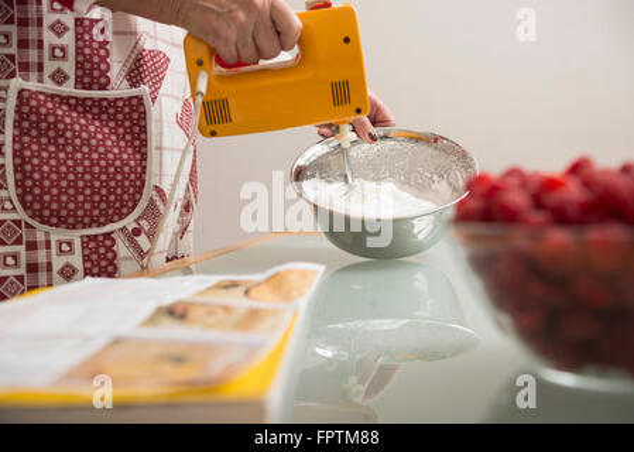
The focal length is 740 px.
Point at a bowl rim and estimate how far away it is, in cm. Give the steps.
Location: (381, 134)
Edges: (290, 174), (477, 164)
Size in pixels = sqrt((477 - 290)**2 + (174 - 164)**2) = 187 px
Real size ~ 22.5 cm
Depth = focal length * real size / size in pixels = 740 * 22.5 / 187 = 89.0 cm
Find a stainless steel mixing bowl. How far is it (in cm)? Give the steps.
Location: (397, 167)
Edges: (300, 195), (476, 171)
Size in pixels = sqrt((476 - 300)**2 + (195 - 171)**2) = 178 px
Real size ~ 20.5 cm
Depth = focal length * real size / size in pixels = 740 * 20.5 / 178 = 85.2 cm
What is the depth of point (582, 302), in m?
0.426
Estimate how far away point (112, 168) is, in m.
0.938
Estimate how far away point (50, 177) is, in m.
0.902
